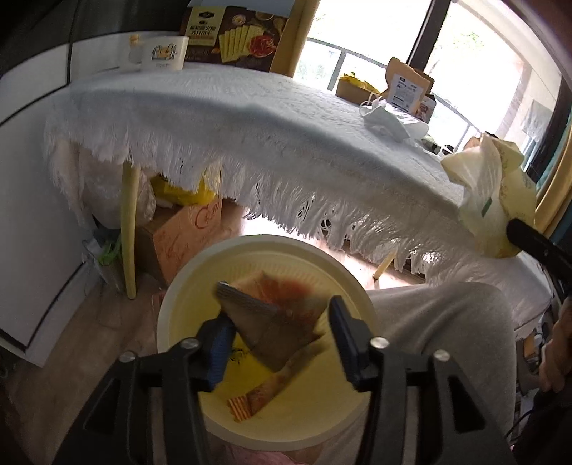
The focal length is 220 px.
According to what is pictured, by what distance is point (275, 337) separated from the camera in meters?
0.101

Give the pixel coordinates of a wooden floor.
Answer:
[89, 333]

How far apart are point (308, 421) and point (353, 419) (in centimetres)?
4.3

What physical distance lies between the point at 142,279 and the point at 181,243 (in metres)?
0.234

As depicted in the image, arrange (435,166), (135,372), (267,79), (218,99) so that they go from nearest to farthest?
1. (135,372)
2. (218,99)
3. (435,166)
4. (267,79)

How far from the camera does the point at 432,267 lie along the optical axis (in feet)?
0.740

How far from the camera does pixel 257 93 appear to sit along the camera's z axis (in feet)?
0.769

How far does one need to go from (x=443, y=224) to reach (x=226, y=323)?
22.7cm

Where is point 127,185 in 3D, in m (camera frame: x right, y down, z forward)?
(-0.336, -0.128, 0.376)

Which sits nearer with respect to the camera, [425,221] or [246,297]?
[246,297]

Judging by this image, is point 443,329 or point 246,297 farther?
point 443,329

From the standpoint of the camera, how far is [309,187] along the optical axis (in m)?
0.209

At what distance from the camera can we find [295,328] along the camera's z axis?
10.2 centimetres

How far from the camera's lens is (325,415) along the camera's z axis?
0.163 meters

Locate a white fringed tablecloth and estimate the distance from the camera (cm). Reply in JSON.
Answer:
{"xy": [250, 136], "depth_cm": 19.0}

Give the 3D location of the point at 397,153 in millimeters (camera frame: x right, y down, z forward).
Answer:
(137, -108, 221)

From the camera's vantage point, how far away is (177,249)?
28.10 inches

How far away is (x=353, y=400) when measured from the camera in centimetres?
16.9

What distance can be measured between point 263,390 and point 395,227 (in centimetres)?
19.7
